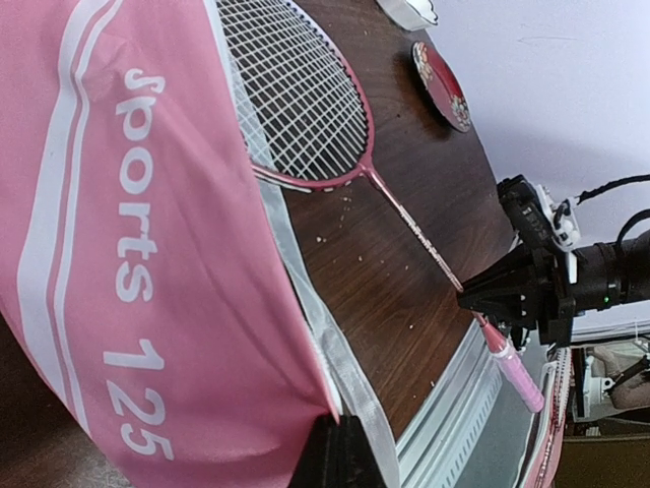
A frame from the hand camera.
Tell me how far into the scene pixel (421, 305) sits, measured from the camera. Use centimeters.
32.4 centimeters
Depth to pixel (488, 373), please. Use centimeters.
40.3 centimeters
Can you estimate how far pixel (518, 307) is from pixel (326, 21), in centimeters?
35.2 centimeters
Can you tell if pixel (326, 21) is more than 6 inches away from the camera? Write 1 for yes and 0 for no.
1
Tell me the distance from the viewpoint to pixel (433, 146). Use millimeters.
414 millimeters
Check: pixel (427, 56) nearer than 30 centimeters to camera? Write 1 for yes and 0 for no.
0
